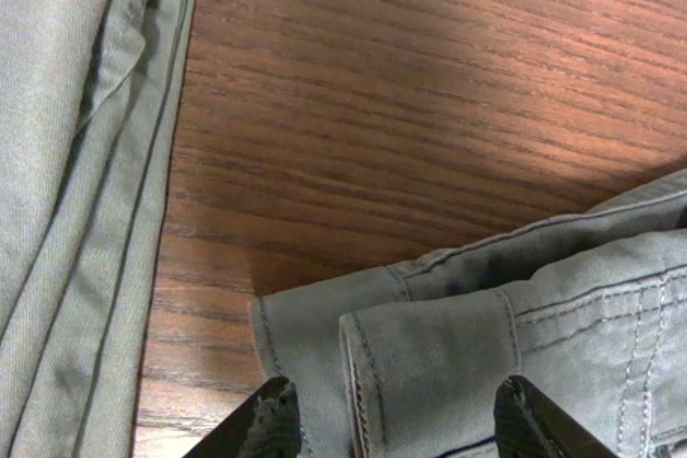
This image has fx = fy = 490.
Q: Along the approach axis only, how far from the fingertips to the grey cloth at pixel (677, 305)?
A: Approx. 50 mm
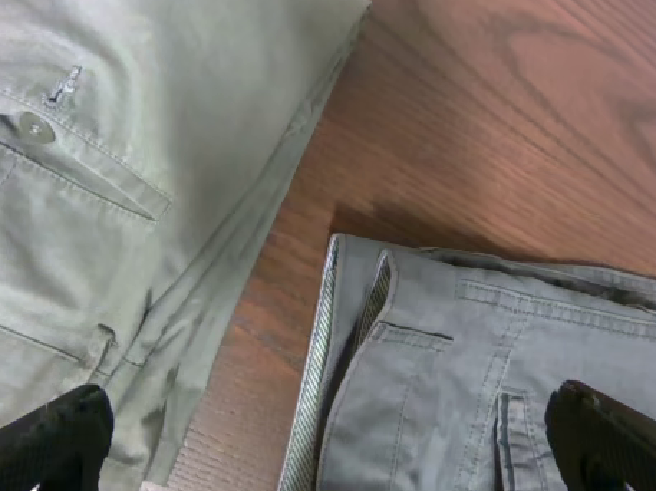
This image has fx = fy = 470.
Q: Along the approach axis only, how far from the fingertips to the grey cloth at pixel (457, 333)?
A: Approx. 148 mm
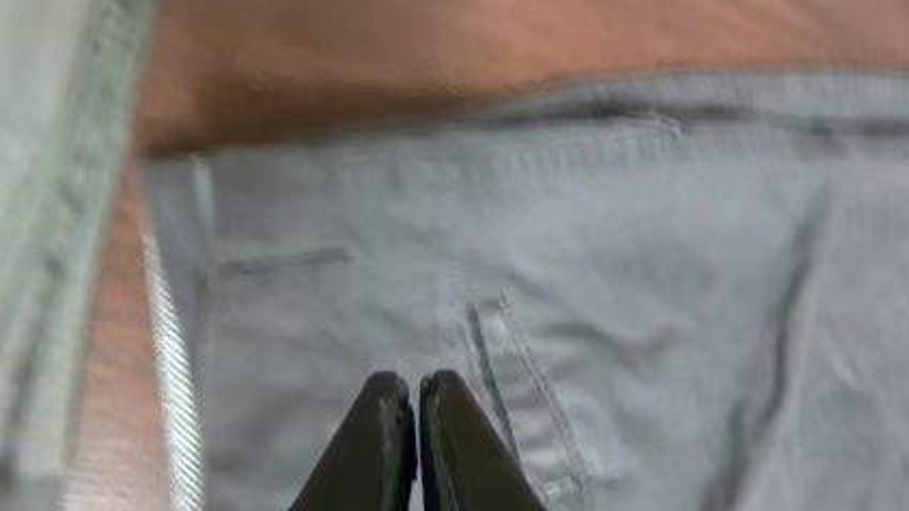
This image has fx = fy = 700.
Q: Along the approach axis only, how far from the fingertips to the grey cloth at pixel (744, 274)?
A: Approx. 193 mm
